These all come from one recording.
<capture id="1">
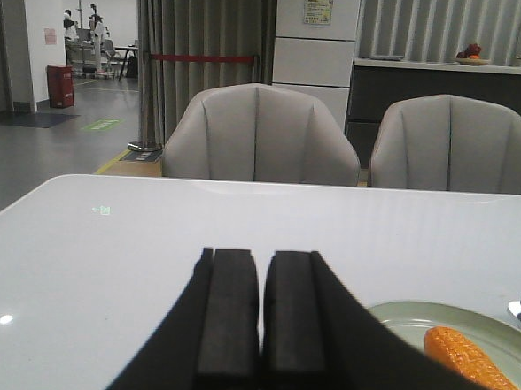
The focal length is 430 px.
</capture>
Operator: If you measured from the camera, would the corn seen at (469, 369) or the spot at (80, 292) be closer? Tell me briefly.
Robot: The corn seen at (469, 369) is the nearer one.
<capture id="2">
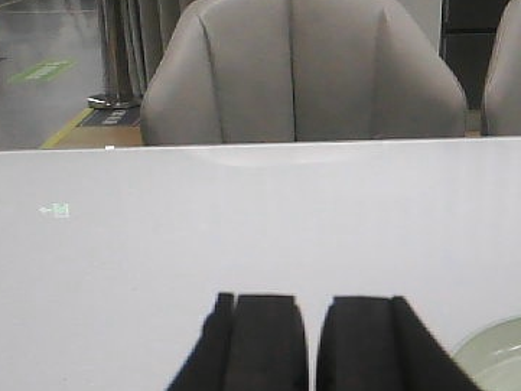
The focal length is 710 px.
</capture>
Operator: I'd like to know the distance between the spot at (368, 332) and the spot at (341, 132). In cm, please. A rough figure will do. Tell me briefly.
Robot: About 103 cm.
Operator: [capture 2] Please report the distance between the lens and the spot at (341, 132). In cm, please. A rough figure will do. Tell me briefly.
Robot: The spot at (341, 132) sits about 112 cm away.
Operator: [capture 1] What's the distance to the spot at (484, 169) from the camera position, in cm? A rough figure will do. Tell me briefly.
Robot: It's roughly 115 cm from the lens.
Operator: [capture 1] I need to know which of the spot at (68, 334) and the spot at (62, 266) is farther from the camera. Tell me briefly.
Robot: The spot at (62, 266) is farther.
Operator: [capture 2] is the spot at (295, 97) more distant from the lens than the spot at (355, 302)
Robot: yes
